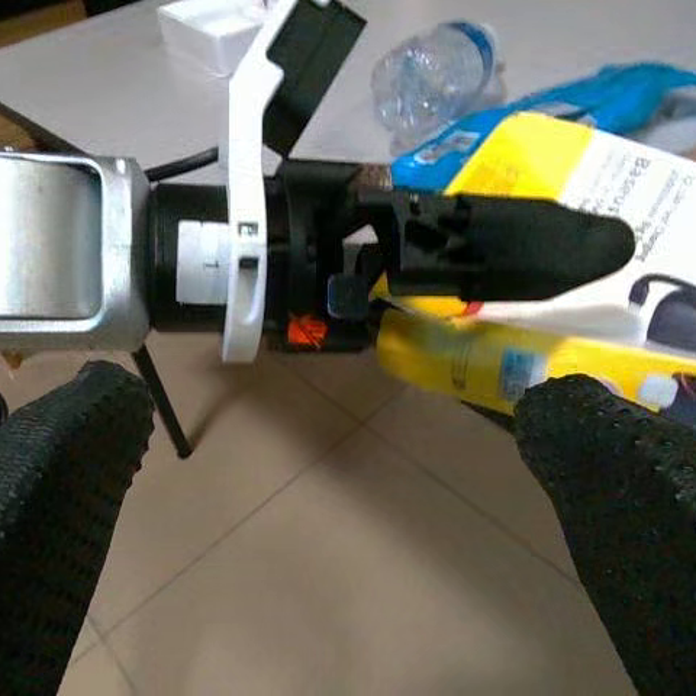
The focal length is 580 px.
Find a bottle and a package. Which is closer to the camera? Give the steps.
Bottle: pixel (429, 80), depth ≈ 31.1 cm
Package: pixel (667, 329), depth ≈ 17.6 cm
Compare the depths: 17.6 < 31.1
Closer to the camera: package
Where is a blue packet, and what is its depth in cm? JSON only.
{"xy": [615, 100], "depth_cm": 29.0}
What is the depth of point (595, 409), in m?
0.081
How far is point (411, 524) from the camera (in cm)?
87.9
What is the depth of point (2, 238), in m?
0.149
